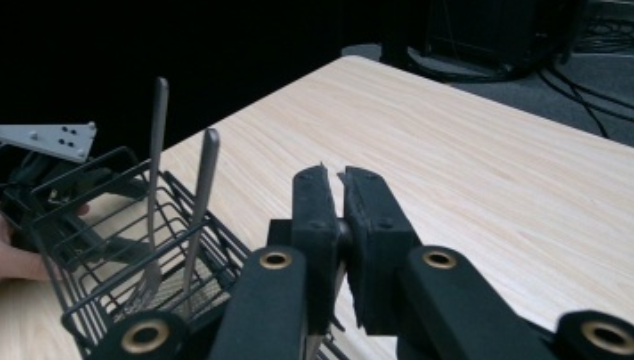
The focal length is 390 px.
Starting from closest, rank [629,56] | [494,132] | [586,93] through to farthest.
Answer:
[494,132] < [586,93] < [629,56]

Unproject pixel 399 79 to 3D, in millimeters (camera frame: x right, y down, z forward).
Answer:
(118, -145, 558)

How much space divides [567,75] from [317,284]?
75.60 inches

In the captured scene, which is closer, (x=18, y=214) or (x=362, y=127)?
(x=18, y=214)

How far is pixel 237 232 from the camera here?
0.377m

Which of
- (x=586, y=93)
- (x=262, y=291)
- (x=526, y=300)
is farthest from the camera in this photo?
(x=586, y=93)

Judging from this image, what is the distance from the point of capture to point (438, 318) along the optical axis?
0.189ft

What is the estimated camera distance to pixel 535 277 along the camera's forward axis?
1.005 ft

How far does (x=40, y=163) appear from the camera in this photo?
308mm

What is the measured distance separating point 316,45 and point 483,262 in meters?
1.355

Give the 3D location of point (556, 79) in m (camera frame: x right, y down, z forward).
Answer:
(0.992, -0.419, 1.632)

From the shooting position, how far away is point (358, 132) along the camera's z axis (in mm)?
475

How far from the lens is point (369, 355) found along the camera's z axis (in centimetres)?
27.6

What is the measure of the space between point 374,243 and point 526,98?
67.69 inches

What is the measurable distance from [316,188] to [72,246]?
11.49 inches

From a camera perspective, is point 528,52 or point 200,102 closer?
point 200,102

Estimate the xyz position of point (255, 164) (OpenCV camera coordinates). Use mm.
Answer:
(-72, -18, 452)

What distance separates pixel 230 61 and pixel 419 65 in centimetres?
86.1

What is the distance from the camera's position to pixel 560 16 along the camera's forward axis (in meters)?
1.702

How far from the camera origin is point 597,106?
1.463 meters

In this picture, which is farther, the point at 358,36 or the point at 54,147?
the point at 358,36

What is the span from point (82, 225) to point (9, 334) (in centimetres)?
11.3

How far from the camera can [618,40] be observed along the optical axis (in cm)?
178.3
